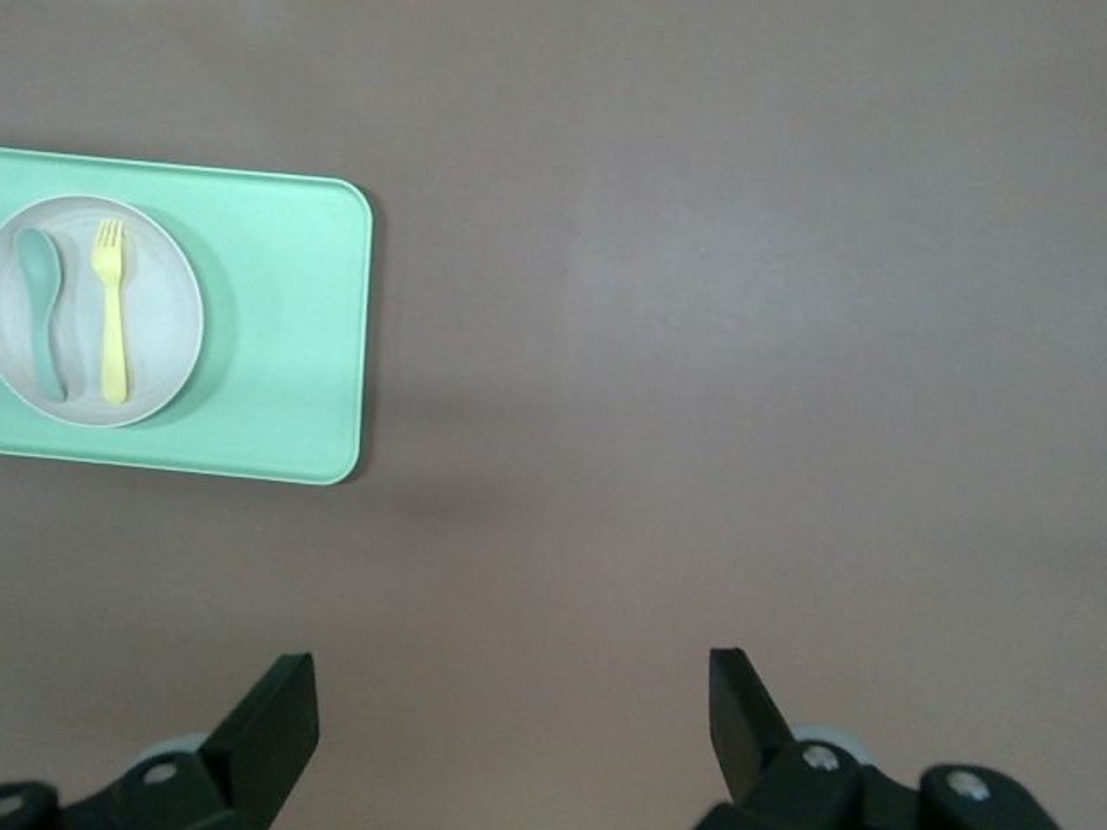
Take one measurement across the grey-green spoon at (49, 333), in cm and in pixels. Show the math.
Actual span ≈ 15.2 cm
Opposite edges: (33, 228), (60, 400)
Span in the image = sqrt((60 - 33)^2 + (400 - 228)^2) = 174 px
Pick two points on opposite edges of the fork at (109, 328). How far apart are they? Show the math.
Actual span ≈ 15.9 cm
Opposite edges: (107, 220), (111, 401)
Span in the image = sqrt((111 - 107)^2 + (401 - 220)^2) = 181 px
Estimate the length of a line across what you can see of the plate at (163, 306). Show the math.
Actual span ≈ 20.0 cm
Opposite edges: (102, 199), (102, 426)
Span in the image = 426 - 199 = 227 px
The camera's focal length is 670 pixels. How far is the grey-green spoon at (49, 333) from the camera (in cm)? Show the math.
Distance = focal length * actual span / span in the image = 670 * 15.2 / 174 = 58.5 cm
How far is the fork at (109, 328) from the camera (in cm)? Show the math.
Distance = focal length * actual span / span in the image = 670 * 15.9 / 181 = 58.9 cm
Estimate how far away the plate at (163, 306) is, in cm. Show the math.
Distance = focal length * actual span / span in the image = 670 * 20.0 / 227 = 59.0 cm
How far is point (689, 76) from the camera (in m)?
0.551
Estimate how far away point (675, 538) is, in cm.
60.6
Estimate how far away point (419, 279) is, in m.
0.581
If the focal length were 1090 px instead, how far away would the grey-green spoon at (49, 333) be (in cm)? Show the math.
Distance = focal length * actual span / span in the image = 1090 * 15.2 / 174 = 95.2 cm
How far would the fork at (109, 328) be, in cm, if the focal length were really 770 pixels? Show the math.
Distance = focal length * actual span / span in the image = 770 * 15.9 / 181 = 67.6 cm
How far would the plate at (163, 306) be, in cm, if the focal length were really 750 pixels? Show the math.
Distance = focal length * actual span / span in the image = 750 * 20.0 / 227 = 66.1 cm
